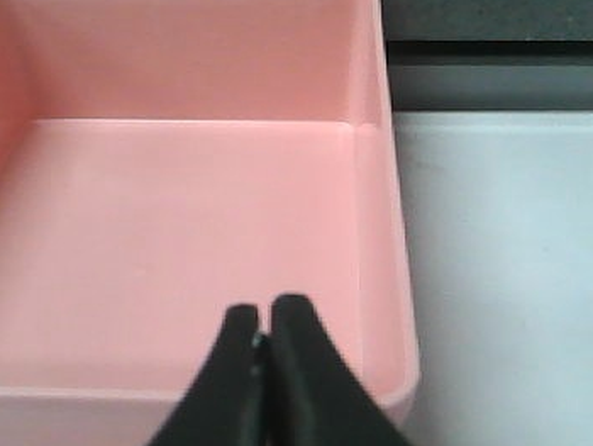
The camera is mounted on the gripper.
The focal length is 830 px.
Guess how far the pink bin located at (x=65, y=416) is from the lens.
The depth is 0.252 m.

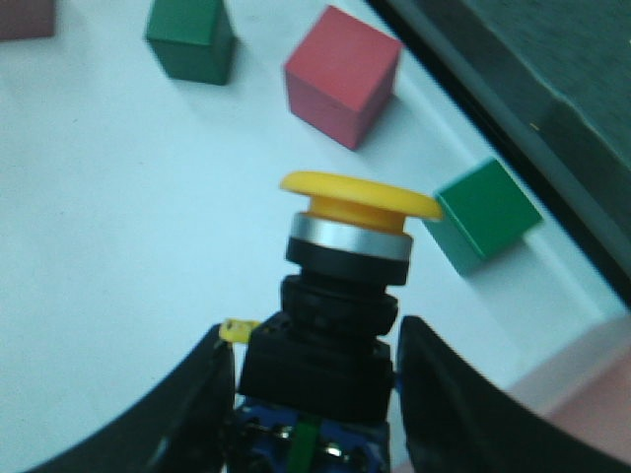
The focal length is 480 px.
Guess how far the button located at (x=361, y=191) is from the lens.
The depth is 0.100 m.

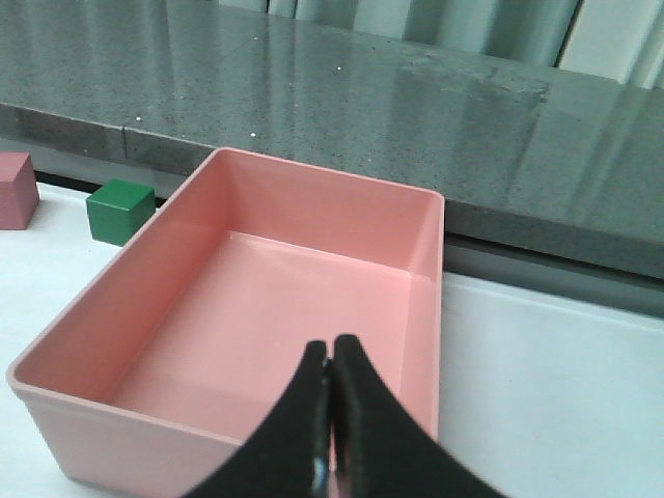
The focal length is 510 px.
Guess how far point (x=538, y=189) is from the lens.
The depth is 0.572 m.

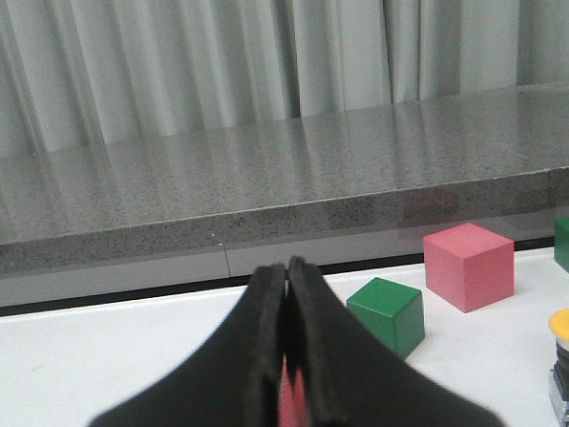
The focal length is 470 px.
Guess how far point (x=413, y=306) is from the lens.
The depth is 0.418 m.

